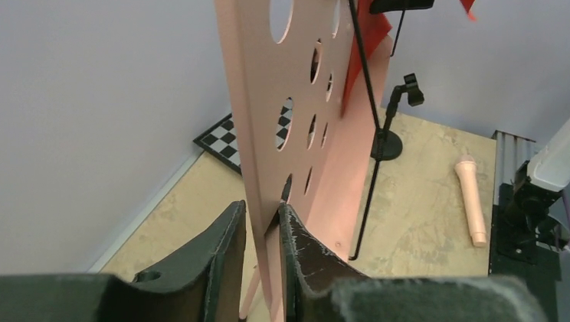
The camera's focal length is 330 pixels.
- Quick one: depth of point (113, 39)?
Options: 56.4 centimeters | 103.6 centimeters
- 56.4 centimeters
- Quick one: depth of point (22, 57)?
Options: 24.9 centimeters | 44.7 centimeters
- 44.7 centimeters
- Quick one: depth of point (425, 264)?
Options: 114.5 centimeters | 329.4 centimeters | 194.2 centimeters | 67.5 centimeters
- 67.5 centimeters
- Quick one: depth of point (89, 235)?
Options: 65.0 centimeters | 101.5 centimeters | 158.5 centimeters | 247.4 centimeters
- 65.0 centimeters
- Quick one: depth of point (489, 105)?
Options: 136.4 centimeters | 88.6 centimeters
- 88.6 centimeters
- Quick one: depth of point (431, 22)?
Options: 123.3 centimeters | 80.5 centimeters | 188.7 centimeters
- 80.5 centimeters
